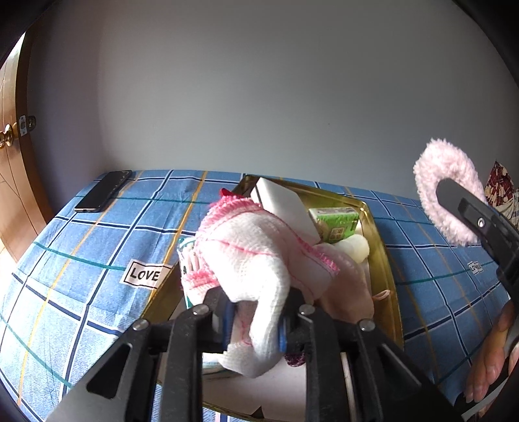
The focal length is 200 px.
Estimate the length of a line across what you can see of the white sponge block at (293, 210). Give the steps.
Actual size ~ 8.5 cm
Edges: (257, 182), (316, 229)
Size in the image = sqrt((316 - 257)**2 + (229 - 182)**2) = 75 px
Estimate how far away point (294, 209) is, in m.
0.21
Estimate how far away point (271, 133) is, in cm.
36.6
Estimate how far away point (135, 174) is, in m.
0.39
